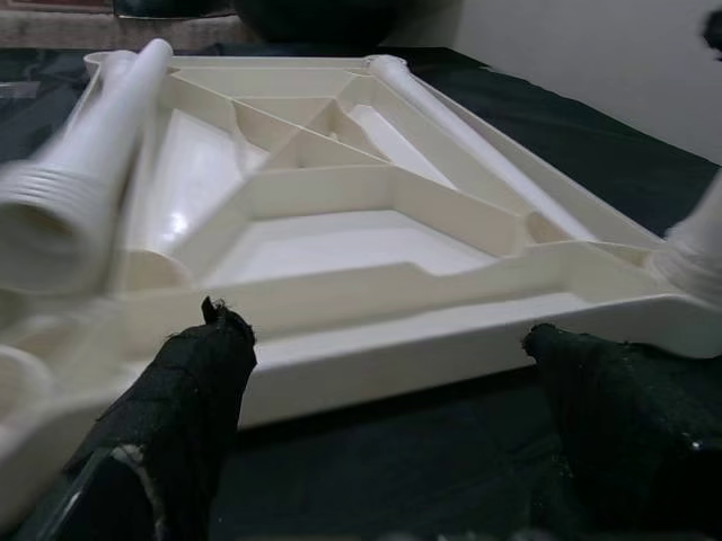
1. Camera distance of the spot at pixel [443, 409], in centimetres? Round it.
19 cm
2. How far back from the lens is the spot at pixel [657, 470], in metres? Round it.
0.06 m
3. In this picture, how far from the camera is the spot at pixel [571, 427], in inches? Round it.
3 in
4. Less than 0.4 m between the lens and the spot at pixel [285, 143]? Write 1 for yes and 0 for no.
1
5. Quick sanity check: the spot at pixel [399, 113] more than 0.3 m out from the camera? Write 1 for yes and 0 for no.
1
